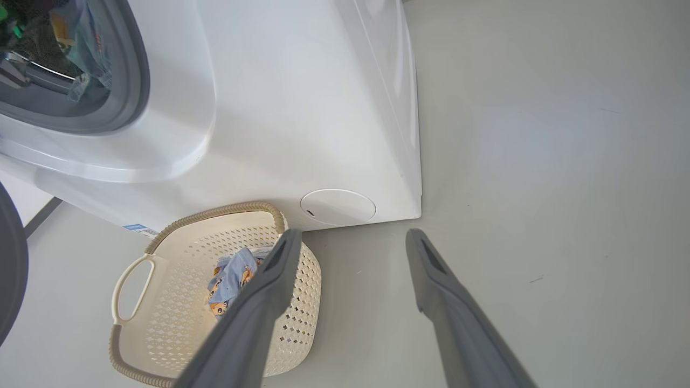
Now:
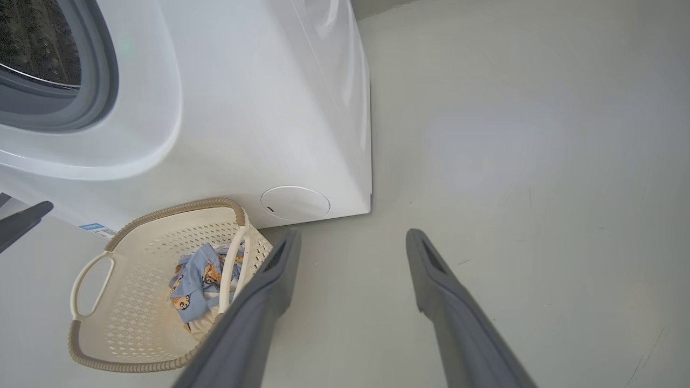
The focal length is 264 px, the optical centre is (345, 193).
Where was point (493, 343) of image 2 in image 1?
on the gripper
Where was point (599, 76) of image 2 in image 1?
out of view
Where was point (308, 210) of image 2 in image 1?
[351, 214]
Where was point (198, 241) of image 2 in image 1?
[236, 244]
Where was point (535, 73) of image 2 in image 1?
[617, 53]
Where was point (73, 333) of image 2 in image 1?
[113, 338]
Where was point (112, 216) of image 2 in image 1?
[155, 217]
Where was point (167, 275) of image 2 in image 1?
[206, 277]
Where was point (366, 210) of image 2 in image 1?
[417, 215]
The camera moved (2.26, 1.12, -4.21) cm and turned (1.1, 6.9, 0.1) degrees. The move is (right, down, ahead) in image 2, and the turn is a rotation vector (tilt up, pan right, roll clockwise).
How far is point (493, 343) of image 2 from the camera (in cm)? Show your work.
Same point in image 1: it moves with the camera, so can't triangulate
Depth by eye ≈ 5.7 cm
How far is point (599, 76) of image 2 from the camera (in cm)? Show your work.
Same point in image 1: out of view, so can't triangulate
Depth by eye ≈ 45.1 cm
